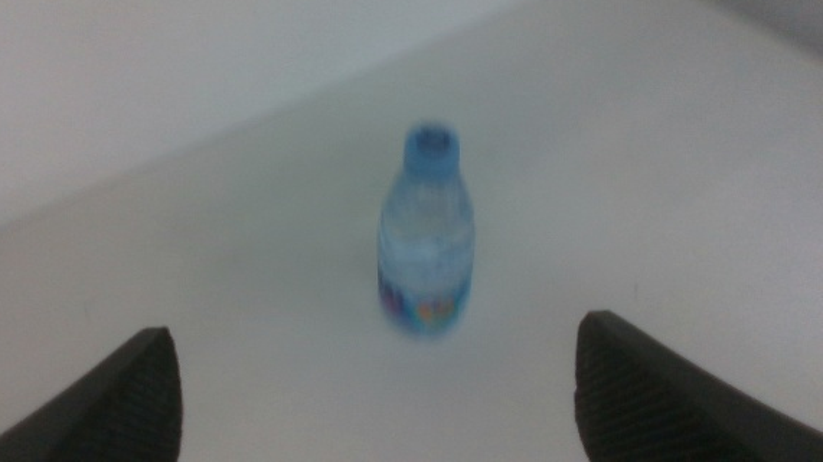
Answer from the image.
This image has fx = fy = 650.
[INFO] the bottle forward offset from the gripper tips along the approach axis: 0.252 m.
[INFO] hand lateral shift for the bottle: 0.036 m to the right.
